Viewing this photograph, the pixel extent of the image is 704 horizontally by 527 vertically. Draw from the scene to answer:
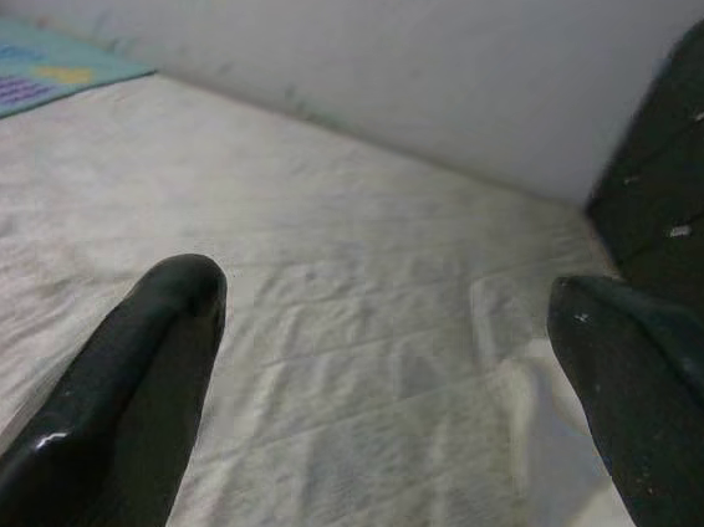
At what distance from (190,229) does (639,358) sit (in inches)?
30.71

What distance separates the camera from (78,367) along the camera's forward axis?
0.211 ft

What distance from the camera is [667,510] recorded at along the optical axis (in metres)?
0.068

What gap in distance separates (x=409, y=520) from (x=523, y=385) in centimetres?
21.1

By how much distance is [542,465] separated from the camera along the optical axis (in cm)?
49.7

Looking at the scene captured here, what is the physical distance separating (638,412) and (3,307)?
66.3 cm

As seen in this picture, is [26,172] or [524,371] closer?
[524,371]

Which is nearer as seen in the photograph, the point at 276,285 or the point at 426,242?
the point at 276,285

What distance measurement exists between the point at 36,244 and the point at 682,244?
1002mm

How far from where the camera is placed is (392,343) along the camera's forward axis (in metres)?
0.692

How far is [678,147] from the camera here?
95.2 centimetres

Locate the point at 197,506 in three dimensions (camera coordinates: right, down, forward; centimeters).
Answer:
(-13.5, 21.3, 44.6)

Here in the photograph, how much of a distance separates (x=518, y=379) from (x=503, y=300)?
255 millimetres

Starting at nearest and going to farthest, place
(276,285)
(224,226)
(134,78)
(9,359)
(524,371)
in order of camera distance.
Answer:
(9,359) < (524,371) < (276,285) < (224,226) < (134,78)

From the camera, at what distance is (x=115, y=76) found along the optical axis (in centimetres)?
122.9

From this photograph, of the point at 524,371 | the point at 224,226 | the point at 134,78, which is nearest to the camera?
the point at 524,371

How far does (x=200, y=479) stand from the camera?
0.467 metres

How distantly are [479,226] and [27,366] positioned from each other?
0.826 metres

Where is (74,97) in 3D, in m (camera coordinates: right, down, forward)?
(-0.593, -0.355, 1.082)

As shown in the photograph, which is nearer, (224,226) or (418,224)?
(224,226)

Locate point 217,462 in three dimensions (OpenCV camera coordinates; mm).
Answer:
(-128, 190, 484)

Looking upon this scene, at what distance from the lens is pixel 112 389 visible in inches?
2.40

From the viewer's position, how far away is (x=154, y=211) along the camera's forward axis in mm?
806
